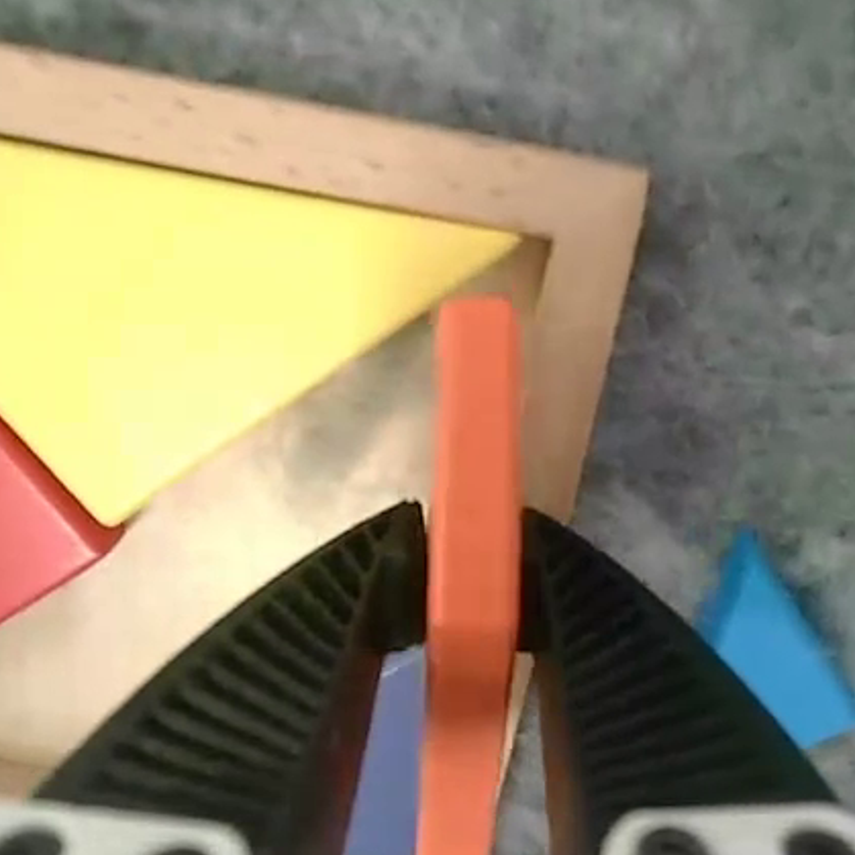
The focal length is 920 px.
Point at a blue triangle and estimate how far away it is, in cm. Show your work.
Pixel: (770, 645)
Endpoints: (718, 568), (829, 739)
Size in the image = √((829 - 718)² + (739 - 568)²) = 204 px
Real size ≈ 2.9 cm
Distance from the camera = focal length · real size / size in the image = 920 · 2.9 / 204 = 13.1 cm
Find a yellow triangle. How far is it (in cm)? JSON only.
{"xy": [156, 319], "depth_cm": 12.0}
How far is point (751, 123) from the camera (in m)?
0.117
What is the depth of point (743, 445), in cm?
13.1
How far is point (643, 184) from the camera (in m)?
0.111
